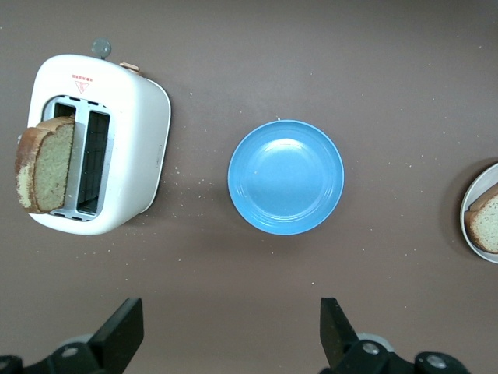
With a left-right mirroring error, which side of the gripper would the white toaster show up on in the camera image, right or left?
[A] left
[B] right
[B] right
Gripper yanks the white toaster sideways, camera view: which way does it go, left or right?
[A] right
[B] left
[A] right
